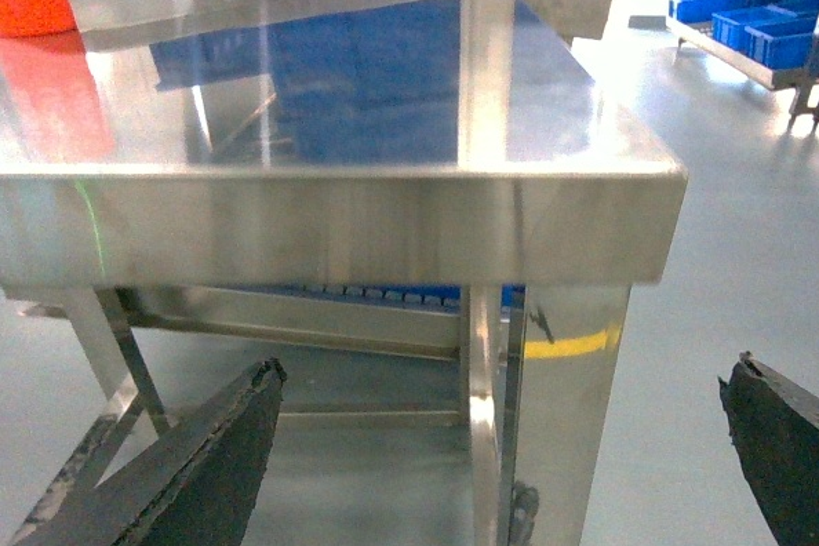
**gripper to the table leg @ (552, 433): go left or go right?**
right

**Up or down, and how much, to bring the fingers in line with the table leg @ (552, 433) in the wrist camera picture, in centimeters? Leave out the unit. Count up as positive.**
-11.5

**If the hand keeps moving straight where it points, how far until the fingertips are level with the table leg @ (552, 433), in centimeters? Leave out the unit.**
9.0

